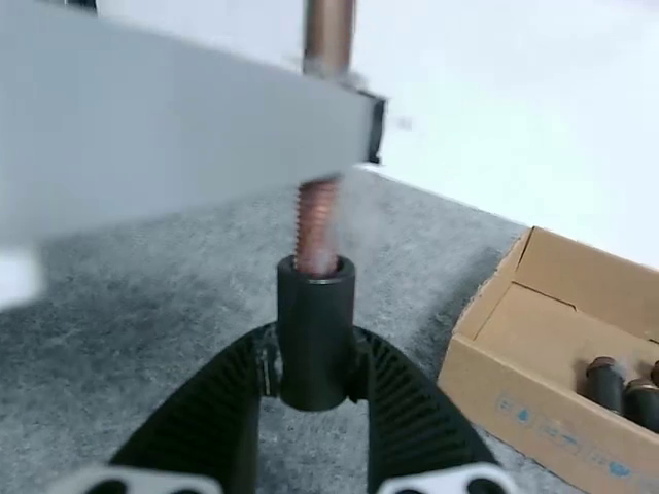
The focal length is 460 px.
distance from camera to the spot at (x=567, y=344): 31.0 centimetres
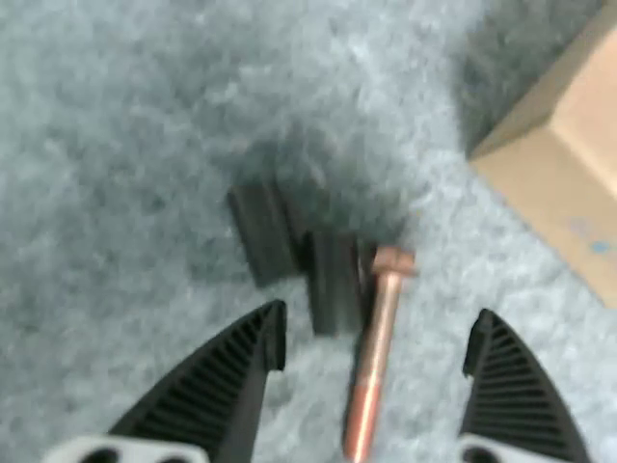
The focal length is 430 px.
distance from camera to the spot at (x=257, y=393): 10.2 centimetres
